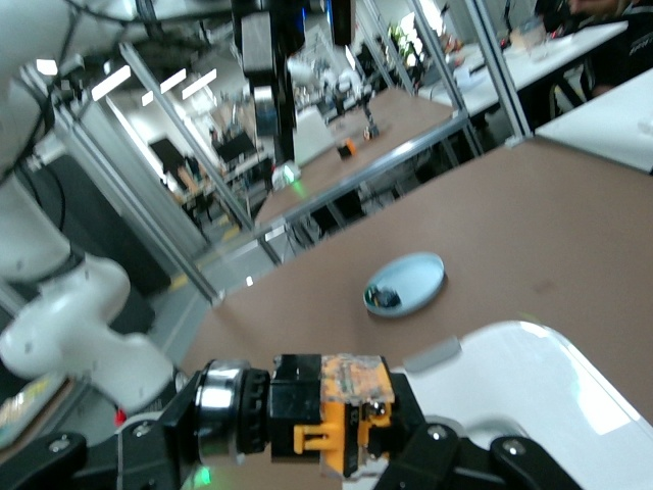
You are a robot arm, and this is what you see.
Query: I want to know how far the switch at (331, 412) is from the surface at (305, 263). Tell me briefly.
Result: roughly 1156 millimetres
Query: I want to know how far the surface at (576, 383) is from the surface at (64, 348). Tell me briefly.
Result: roughly 667 millimetres
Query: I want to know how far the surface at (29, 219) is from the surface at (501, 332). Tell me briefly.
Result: roughly 645 millimetres
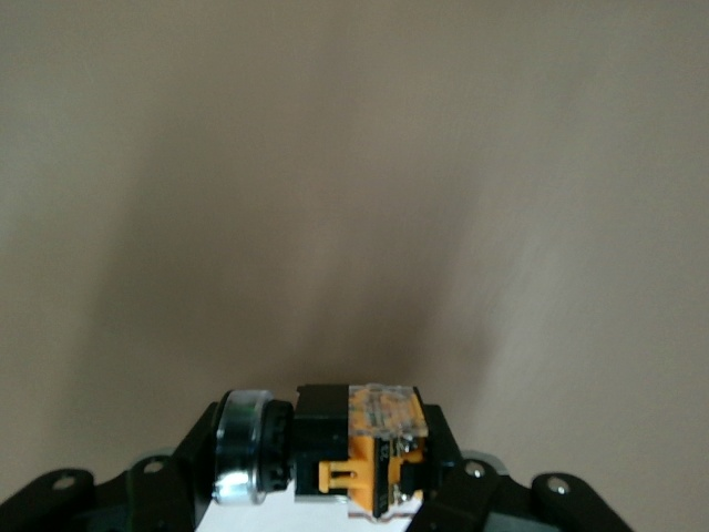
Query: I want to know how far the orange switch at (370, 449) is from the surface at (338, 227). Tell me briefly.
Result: roughly 136 millimetres
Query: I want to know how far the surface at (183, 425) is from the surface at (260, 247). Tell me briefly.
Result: roughly 112 millimetres
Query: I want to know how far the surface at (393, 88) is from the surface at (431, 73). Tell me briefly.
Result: roughly 22 millimetres
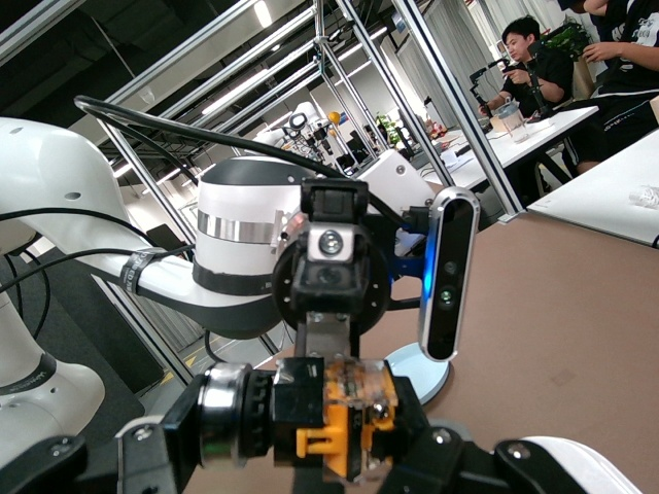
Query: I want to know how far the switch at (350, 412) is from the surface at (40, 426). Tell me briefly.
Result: roughly 632 millimetres
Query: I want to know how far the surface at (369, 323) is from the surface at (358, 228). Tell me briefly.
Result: roughly 64 millimetres
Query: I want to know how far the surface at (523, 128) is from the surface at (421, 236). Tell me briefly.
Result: roughly 2257 millimetres
